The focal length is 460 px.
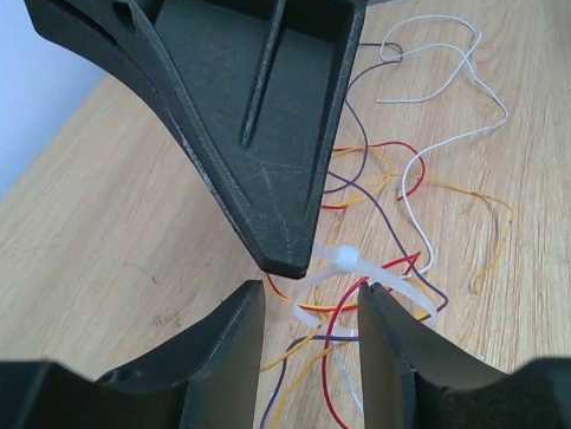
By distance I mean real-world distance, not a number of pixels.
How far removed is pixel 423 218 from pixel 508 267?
0.07 m

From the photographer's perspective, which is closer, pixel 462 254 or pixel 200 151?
pixel 200 151

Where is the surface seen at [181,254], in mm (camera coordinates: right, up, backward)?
(-89, -35, -400)

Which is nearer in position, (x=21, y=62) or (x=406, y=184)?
(x=406, y=184)

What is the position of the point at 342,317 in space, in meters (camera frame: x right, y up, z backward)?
(0.037, -0.067, -0.296)

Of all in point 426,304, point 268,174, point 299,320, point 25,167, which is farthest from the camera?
point 25,167

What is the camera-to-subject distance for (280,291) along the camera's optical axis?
1.084 ft

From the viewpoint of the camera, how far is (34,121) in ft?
2.33

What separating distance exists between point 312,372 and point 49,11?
0.731ft

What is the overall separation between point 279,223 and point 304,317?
19.8 cm

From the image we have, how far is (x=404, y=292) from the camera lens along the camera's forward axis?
0.945 feet

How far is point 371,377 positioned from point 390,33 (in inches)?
19.17

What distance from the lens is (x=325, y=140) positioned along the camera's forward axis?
131mm

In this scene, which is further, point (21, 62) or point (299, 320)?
point (21, 62)

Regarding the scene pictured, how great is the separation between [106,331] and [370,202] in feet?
0.76

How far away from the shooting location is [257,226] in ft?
0.39

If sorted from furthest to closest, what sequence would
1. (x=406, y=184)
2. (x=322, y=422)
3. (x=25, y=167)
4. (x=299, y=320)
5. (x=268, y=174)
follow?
1. (x=25, y=167)
2. (x=406, y=184)
3. (x=299, y=320)
4. (x=322, y=422)
5. (x=268, y=174)

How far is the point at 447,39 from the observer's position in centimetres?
46.8

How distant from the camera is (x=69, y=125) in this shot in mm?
687

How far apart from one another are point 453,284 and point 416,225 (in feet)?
0.19

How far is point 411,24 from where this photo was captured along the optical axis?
515mm

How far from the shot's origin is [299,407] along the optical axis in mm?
265

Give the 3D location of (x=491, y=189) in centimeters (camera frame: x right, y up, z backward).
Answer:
(14.5, 1.8, -32.1)
